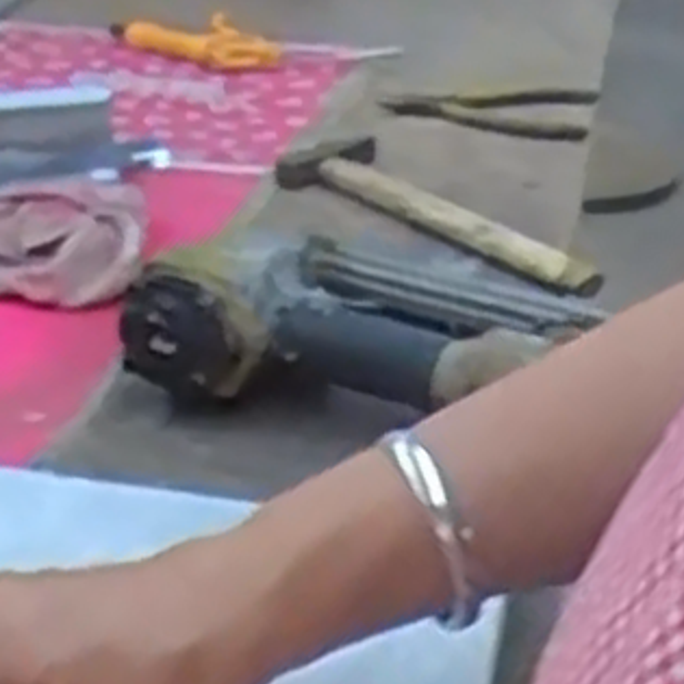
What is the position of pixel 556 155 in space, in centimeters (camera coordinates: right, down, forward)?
(14.0, -12.2, 98.5)

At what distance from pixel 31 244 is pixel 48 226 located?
0.014 m

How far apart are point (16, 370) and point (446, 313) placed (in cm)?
20.9

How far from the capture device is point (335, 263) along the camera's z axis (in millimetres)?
771

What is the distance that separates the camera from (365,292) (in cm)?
74.7

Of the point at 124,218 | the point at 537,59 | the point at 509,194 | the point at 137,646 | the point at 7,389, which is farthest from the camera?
the point at 537,59

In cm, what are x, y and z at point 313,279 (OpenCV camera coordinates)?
(-1.4, -3.1, 73.9)

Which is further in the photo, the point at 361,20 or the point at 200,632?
the point at 361,20

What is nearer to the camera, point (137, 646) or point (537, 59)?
point (137, 646)

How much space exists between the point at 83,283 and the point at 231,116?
1.018 feet

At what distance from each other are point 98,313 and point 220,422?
113 millimetres

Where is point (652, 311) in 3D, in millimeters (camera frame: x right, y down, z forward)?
(94, -10, 465)

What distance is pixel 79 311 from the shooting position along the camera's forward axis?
30.76 inches

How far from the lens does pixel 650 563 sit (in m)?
0.273

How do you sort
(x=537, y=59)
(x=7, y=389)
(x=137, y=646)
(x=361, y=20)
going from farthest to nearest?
(x=361, y=20) → (x=537, y=59) → (x=7, y=389) → (x=137, y=646)

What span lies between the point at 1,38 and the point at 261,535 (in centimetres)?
89.1

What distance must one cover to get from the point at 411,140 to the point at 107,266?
30.9cm

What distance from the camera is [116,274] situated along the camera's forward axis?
80.3cm

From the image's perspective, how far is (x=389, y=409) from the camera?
0.670 m

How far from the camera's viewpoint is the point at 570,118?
41.88 inches

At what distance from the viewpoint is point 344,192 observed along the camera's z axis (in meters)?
0.945

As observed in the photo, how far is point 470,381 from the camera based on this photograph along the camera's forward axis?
2.154ft

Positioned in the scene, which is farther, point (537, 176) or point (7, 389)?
point (537, 176)
